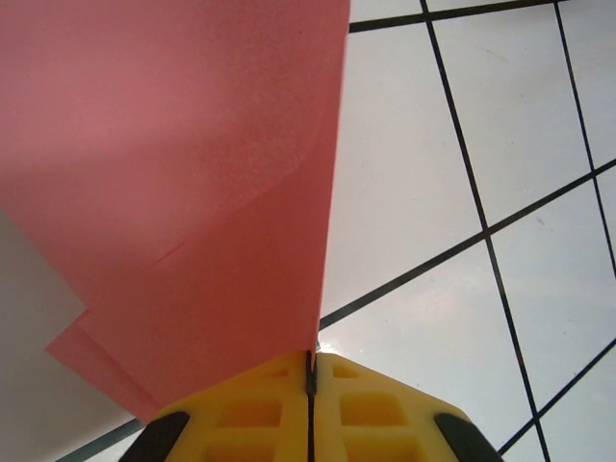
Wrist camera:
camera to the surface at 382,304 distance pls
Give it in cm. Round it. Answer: Approximately 15 cm
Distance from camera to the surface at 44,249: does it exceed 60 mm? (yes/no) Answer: Yes
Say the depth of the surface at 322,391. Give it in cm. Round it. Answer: Approximately 7 cm
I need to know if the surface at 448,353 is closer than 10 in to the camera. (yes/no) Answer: Yes
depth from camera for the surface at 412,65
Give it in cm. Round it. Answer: Approximately 16 cm
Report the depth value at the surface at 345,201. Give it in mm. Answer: Approximately 143 mm
